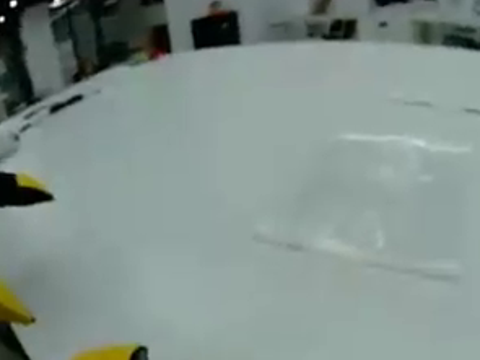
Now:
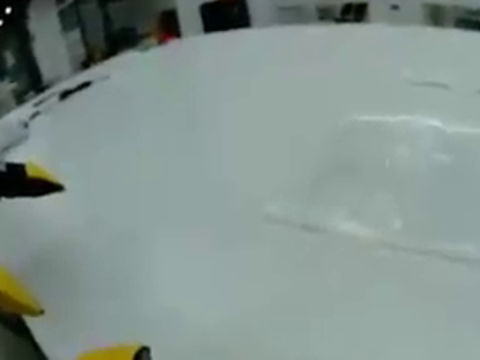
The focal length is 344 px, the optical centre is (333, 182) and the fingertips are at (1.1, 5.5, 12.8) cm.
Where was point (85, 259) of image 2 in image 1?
[75, 270]
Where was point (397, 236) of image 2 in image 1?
[381, 255]
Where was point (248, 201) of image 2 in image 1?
[235, 218]
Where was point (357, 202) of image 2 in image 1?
[343, 220]
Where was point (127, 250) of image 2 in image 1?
[117, 262]
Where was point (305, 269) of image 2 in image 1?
[291, 286]
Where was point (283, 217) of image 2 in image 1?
[272, 237]
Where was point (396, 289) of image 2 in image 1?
[380, 306]
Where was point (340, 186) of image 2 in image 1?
[328, 204]
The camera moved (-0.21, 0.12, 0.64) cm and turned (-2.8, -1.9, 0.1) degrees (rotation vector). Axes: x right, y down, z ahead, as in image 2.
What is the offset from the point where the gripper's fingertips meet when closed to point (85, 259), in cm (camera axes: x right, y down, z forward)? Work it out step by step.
Match in image 1: (75, 270)
Lens distortion: too large to triangulate
Estimated depth ~ 24.4 cm
Right of the camera ~ -22.2 cm
Down from the camera ~ 6.9 cm
Offset = (right, down, depth) - fingertips = (-22.2, 6.9, 24.4) - (1.1, 5.5, 12.8) = (-23.3, 1.4, 11.6) cm
Between the fingers? no
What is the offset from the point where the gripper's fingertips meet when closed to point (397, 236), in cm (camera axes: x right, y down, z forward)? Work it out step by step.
Match in image 1: (381, 255)
Lens distortion: small
Corrected for the turn = (381, 255) rotated by (2.8, 1.9, -0.1) degrees = (392, 238)
Parallax in x = 392 - 397 = -5 px, too small to triangulate
Estimated depth ~ 25.1 cm
Right of the camera = (x - centre x) * depth / focal length = (397 - 333) * 25.1 / 344 = 4.7 cm
Down from the camera = (y - centre y) * depth / focal length = (236 - 182) * 25.1 / 344 = 3.9 cm
Offset = (right, down, depth) - fingertips = (4.7, 3.9, 25.1) - (1.1, 5.5, 12.8) = (3.6, -1.6, 12.3) cm
Between the fingers? no
